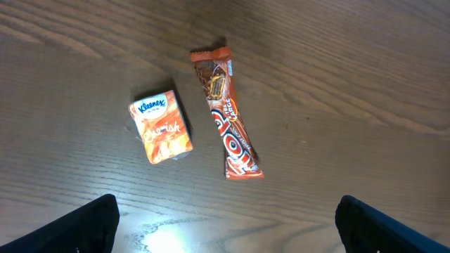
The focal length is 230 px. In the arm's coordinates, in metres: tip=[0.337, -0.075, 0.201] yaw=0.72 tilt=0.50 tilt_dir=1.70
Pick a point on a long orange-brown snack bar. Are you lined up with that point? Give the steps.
Long orange-brown snack bar: at (211, 62)
Where the gripper would land: (180, 149)
Offset right in the picture ≈ 0.038 m
Offset up in the picture ≈ 0.104 m
Picture right, in the arm's axes = (cos(yaw), sin(yaw)) = (cos(0.72), sin(0.72)) = (0.752, 0.659)
Picture up, in the arm's axes = (-sin(yaw), cos(yaw)) = (-0.659, 0.752)
Move = offset right × picture right + offset up × picture up = 0.038 × (0.752, 0.659) + 0.104 × (-0.659, 0.752) = (-0.040, 0.103) m
New position = tip + move = (0.337, -0.075) + (-0.040, 0.103) = (0.297, 0.028) m
Length of the move = √((-0.040)² + 0.103²) = 0.110 m
Lined up (within 0.02 m)? 0.110 ≥ 0.02, so no
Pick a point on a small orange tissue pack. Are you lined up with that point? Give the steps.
Small orange tissue pack: at (155, 112)
Where the gripper would land: (180, 149)
Offset right in the picture ≈ -0.028 m
Offset up in the picture ≈ 0.041 m
Picture right, in the arm's axes = (cos(yaw), sin(yaw)) = (cos(0.72), sin(0.72)) = (0.752, 0.659)
Picture up, in the arm's axes = (-sin(yaw), cos(yaw)) = (-0.659, 0.752)
Move = offset right × picture right + offset up × picture up = -0.028 × (0.752, 0.659) + 0.041 × (-0.659, 0.752) = (-0.048, 0.012) m
New position = tip + move = (0.337, -0.075) + (-0.048, 0.012) = (0.289, -0.063) m
Length of the move = √((-0.048)² + 0.012²) = 0.049 m
Lined up (within 0.02 m)? 0.049 ≥ 0.02, so no
